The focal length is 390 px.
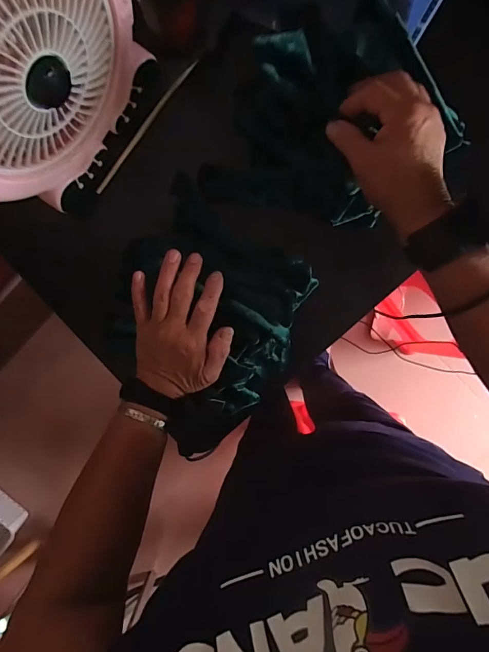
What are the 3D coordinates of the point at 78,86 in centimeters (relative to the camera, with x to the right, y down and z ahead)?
(-15.5, -22.5, 36.4)

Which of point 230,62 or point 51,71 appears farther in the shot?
point 230,62

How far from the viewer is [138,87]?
424 millimetres

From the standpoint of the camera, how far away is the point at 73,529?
0.34 metres

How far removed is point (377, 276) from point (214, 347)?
0.22 meters

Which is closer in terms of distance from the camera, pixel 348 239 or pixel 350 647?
pixel 350 647

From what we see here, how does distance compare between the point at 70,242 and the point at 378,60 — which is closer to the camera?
the point at 378,60

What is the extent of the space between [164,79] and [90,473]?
17.19 inches

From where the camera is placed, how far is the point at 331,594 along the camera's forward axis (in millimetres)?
176

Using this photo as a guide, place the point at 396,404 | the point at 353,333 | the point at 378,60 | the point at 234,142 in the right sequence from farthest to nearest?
1. the point at 396,404
2. the point at 353,333
3. the point at 234,142
4. the point at 378,60

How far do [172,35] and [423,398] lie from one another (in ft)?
4.90

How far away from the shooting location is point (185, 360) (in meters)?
0.40

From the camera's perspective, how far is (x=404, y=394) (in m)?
1.59

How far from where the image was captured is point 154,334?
1.309 ft

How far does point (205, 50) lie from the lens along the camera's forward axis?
0.45 metres

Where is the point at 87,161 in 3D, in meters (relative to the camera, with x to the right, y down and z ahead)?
(-0.177, -0.185, 0.436)

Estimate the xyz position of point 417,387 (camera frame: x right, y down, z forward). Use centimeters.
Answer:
(68.4, 24.2, 153.0)

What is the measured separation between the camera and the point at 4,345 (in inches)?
62.75

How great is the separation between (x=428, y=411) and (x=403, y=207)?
1.38 meters

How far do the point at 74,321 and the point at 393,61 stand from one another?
46.5 cm

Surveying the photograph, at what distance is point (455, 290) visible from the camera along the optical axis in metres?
0.33

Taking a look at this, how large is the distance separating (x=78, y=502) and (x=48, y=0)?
1.345 feet

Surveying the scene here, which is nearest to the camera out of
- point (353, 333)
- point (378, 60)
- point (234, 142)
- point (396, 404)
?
point (378, 60)
